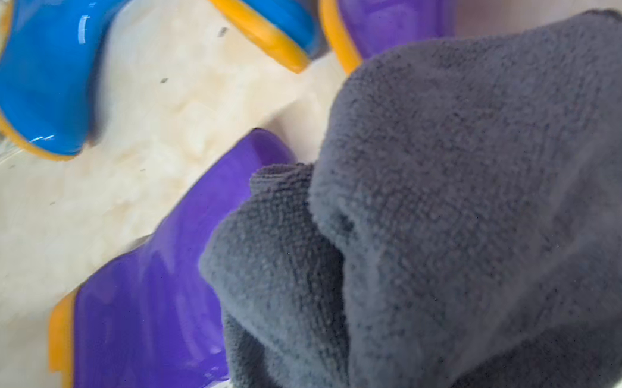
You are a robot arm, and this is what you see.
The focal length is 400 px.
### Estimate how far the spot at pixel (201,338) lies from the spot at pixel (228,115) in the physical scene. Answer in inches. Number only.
7.1

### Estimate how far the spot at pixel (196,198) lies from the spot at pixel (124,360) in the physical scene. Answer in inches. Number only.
6.1

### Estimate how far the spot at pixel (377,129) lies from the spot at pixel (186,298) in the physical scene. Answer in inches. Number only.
12.1

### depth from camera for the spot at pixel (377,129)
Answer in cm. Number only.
8.0

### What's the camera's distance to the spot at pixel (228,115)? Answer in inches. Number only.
15.5

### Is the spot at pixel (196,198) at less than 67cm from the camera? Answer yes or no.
Yes.

